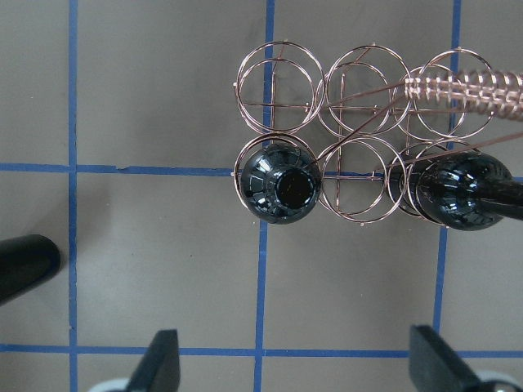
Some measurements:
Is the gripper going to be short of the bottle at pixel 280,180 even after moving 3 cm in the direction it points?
Yes.

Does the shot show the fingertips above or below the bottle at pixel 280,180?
Below.

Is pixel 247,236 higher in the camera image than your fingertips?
Yes.

